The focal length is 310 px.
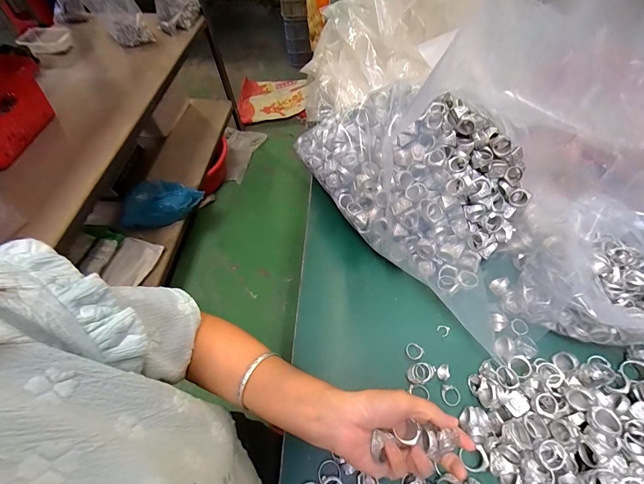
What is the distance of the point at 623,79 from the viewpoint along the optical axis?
49.7cm

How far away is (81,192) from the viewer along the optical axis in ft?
2.70

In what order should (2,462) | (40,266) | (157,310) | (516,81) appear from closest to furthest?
(2,462), (40,266), (157,310), (516,81)

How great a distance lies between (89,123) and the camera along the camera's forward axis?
92.8cm

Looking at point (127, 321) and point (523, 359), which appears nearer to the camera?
point (127, 321)

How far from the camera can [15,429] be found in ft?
0.51

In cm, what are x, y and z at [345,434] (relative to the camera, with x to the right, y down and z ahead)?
(2.1, 17.3, 28.1)

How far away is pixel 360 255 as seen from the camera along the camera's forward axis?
487mm

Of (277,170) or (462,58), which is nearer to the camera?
(462,58)

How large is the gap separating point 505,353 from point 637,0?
69.2 centimetres

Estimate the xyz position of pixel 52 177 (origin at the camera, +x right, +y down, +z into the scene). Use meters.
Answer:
(-0.720, -0.173, 0.836)

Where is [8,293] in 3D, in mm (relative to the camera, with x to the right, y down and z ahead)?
(-180, 30, 180)

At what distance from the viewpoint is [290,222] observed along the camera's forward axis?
4.584 feet

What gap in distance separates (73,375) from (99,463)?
5.3cm

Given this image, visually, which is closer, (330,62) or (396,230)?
(396,230)

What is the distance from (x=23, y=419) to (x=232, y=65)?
2.07 meters

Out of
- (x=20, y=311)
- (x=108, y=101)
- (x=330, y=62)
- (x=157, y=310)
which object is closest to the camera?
(x=20, y=311)

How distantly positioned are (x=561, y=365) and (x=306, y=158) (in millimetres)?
467

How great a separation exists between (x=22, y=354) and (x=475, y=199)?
1.525 ft

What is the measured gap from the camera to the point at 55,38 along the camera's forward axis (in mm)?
1126

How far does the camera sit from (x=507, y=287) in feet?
1.43

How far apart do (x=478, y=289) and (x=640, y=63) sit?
19.79 inches

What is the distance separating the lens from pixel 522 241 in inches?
18.16
